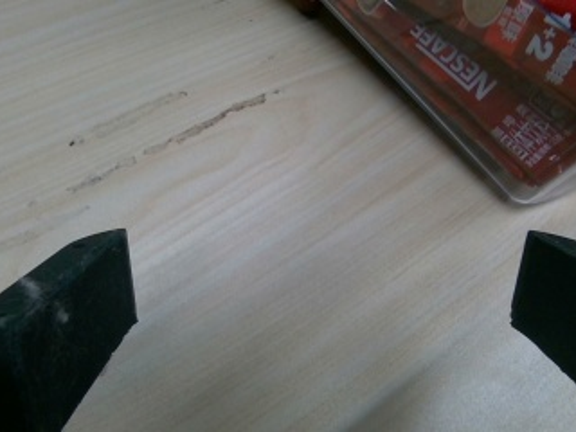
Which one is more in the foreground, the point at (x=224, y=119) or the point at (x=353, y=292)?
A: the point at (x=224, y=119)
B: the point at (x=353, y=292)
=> B: the point at (x=353, y=292)
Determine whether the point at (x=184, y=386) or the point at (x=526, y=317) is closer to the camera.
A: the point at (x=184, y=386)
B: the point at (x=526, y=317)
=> B: the point at (x=526, y=317)
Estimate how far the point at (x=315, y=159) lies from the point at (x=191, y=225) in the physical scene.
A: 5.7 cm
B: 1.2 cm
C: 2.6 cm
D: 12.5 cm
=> A: 5.7 cm
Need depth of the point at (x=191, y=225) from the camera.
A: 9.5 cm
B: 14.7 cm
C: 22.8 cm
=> B: 14.7 cm
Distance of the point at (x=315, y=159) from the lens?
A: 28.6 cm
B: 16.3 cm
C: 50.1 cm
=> B: 16.3 cm
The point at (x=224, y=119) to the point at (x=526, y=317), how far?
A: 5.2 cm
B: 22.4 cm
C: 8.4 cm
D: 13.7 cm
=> D: 13.7 cm
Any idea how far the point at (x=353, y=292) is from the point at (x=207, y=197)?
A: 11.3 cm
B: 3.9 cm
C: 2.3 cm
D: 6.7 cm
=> D: 6.7 cm
